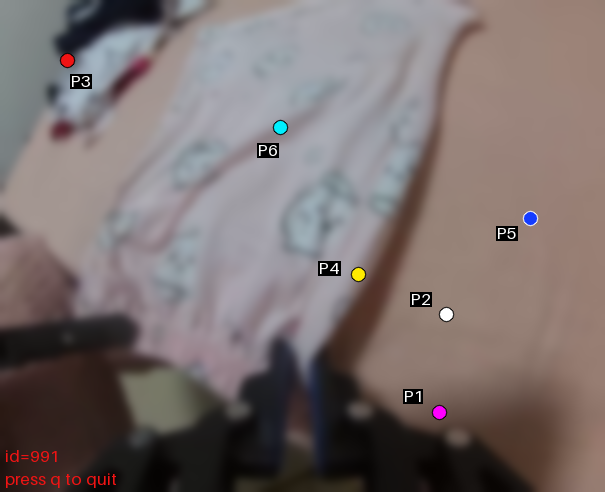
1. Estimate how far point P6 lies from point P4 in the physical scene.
107 mm
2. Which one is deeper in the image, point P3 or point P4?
Point P3
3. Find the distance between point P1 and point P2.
44 mm
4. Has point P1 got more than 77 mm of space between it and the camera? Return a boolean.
True
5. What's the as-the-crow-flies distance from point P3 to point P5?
720 mm
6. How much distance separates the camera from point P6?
180 mm
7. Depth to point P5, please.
127 mm
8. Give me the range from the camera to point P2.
127 mm
